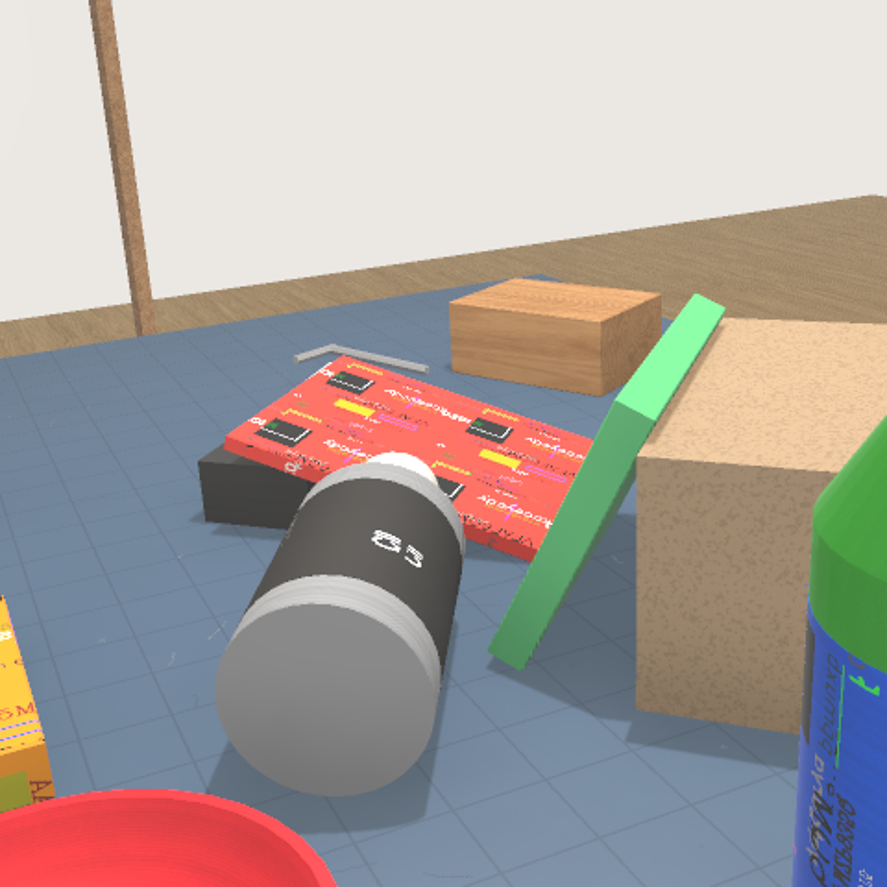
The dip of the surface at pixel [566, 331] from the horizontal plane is 90°.
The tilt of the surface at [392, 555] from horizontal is 31°.
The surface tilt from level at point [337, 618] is 90°.
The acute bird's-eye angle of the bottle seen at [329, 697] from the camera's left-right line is 84°.
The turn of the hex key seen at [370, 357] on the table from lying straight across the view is 43°.
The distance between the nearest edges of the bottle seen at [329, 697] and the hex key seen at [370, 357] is 22.5 centimeters.
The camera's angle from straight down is 70°.
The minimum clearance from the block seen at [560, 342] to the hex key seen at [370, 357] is 1.2 centimeters.
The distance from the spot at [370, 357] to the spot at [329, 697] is 38.6 centimeters.
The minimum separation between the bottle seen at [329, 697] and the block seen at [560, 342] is 19.1 centimeters.
